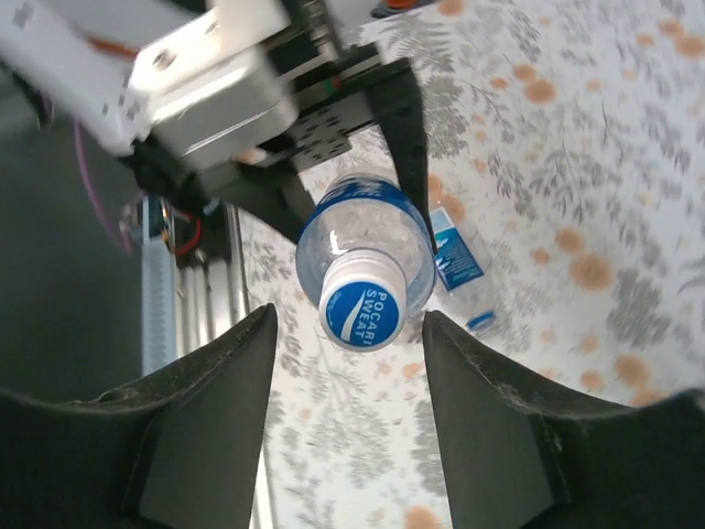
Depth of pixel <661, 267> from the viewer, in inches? 17.9
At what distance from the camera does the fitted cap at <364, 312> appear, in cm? 14.5
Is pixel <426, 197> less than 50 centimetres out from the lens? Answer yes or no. yes
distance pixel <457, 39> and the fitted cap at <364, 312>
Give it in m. 0.624
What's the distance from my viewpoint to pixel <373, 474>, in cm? 41.7
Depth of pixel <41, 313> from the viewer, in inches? 21.9
